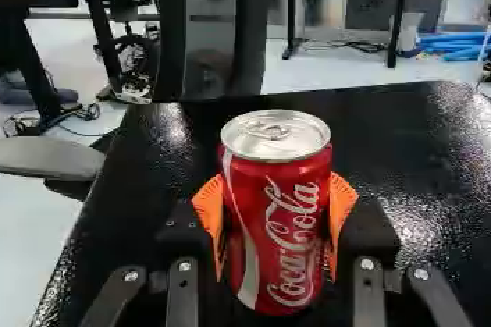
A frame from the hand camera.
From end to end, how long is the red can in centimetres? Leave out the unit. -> 11.1
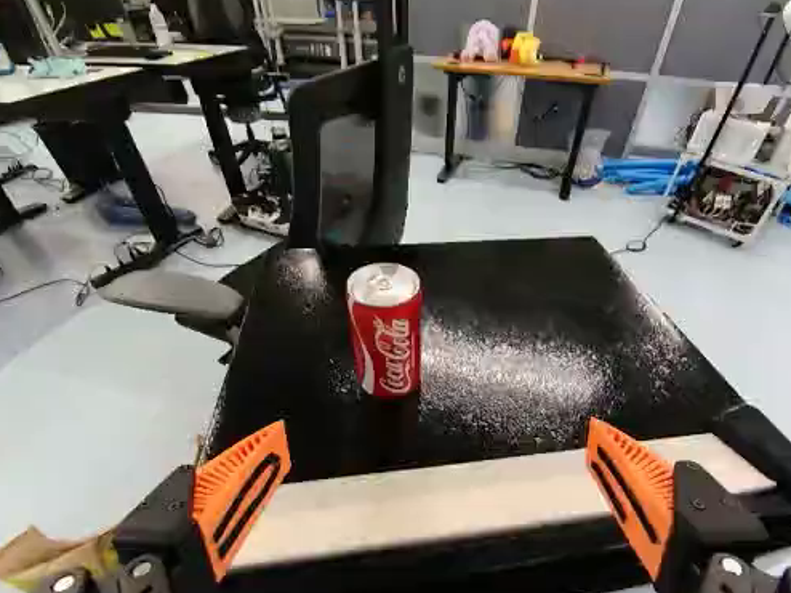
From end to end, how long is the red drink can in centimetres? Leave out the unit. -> 11.8
